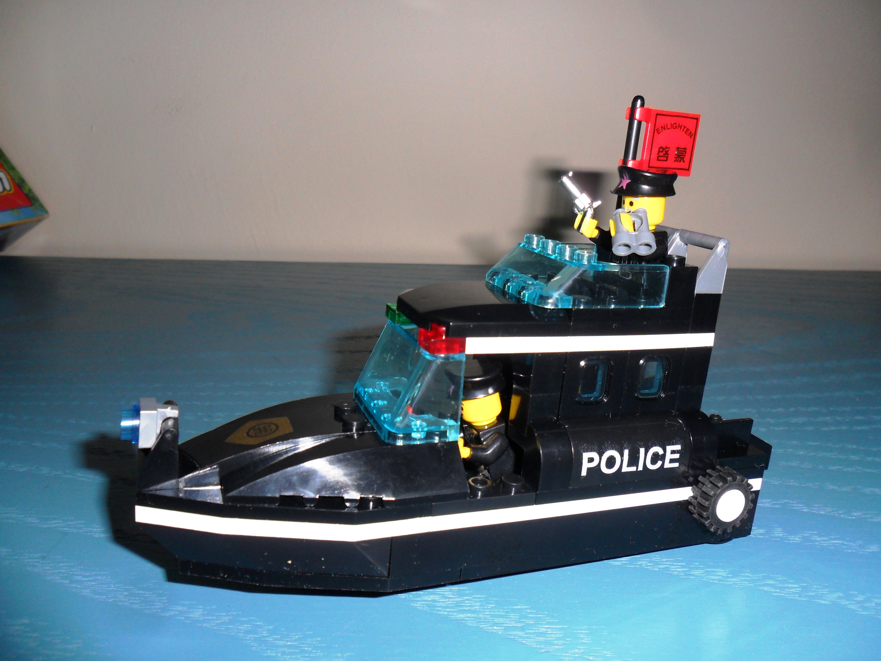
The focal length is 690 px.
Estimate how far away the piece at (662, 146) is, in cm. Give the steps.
Edges: (626, 117), (698, 127)
Real span ≈ 1.9 cm
Span in pixels = √((698 - 626)² + (127 - 117)²) = 73 px
Depth = focal length × real span / span in pixels = 690 × 1.9 / 73 = 18.0 cm
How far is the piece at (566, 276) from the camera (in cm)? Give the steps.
Edges: (494, 265), (666, 292)
Real span ≈ 4.2 cm
Span in pixels = √((666 - 494)² + (292 - 265)²) = 174 px
Depth = focal length × real span / span in pixels = 690 × 4.2 / 174 = 16.7 cm
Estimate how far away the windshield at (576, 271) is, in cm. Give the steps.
Edges: (490, 269), (665, 297)
Real span ≈ 4.2 cm
Span in pixels = √((665 - 490)² + (297 - 269)²) = 177 px
Depth = focal length × real span / span in pixels = 690 × 4.2 / 177 = 16.4 cm
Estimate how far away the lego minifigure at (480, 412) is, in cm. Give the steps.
Edges: (483, 359), (483, 465)
Real span ≈ 2.6 cm
Span in pixels = 465 - 359 = 106 px
Depth = focal length × real span / span in pixels = 690 × 2.6 / 106 = 16.9 cm
